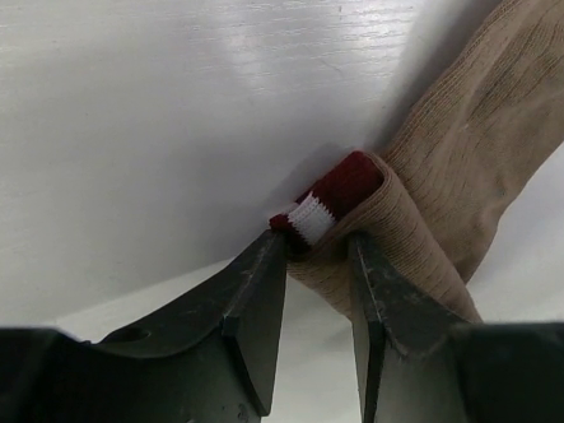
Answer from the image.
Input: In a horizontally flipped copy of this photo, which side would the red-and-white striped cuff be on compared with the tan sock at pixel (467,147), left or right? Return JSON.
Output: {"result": "right"}
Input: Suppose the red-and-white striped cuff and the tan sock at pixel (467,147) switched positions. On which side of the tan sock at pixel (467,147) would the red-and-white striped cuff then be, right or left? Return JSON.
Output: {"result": "right"}
